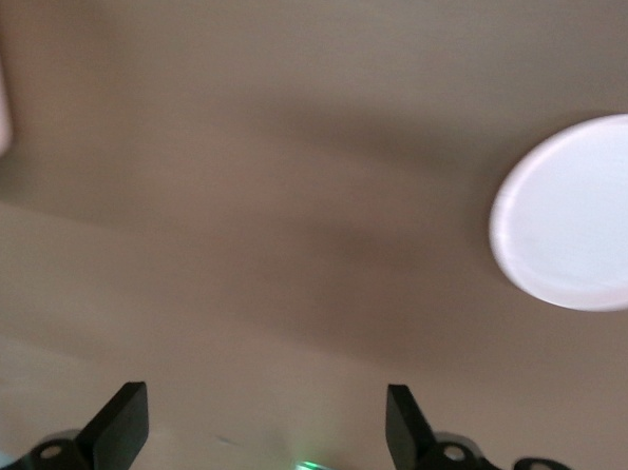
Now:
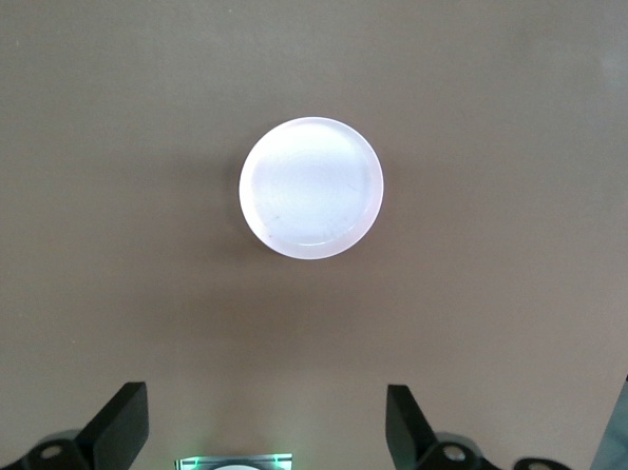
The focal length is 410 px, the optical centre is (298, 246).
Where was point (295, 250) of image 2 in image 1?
[537, 286]
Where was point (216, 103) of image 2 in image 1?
[516, 67]
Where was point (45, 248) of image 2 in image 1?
[233, 200]
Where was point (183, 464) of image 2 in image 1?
[299, 464]
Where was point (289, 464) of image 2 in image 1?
out of view
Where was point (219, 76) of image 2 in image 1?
[537, 27]
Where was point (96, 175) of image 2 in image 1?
[320, 128]
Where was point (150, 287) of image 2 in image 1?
[335, 276]
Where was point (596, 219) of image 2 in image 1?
out of view
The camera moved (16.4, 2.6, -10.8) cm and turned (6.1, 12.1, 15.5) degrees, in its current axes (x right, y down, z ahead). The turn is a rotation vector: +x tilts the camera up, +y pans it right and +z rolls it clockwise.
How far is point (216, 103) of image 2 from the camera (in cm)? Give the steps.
Match in image 1: (516, 67)
Lens distortion: small
With the camera's turn undone = (516, 67) rotated by (-6.1, -12.1, -15.5) degrees = (367, 92)
Shift in x = 367 - 216 = 151 px
Pixels from centre = 367 - 298 = 69 px
Depth = (focal length · move right - pixels from centre · move ahead) / shift = (410 · 16.4 - 69 · (-10.8)) / 151 = (6724 - (-745.2)) / 151 = 7469.2 / 151 = 49.5 cm
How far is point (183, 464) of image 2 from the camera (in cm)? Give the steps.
Match in image 1: (299, 464)
Lens distortion: small
With the camera's turn undone = (299, 464) rotated by (-6.1, -12.1, -15.5) degrees = (279, 528)
Shift in x = 279 - 183 = 96 px
Pixels from centre = 279 - 298 = -19 px
Depth = (focal length · move right - pixels from centre · move ahead) / shift = (410 · 16.4 - (-19) · (-10.8)) / 96 = (6724 - 205.2) / 96 = 6518.8 / 96 = 67.9 cm
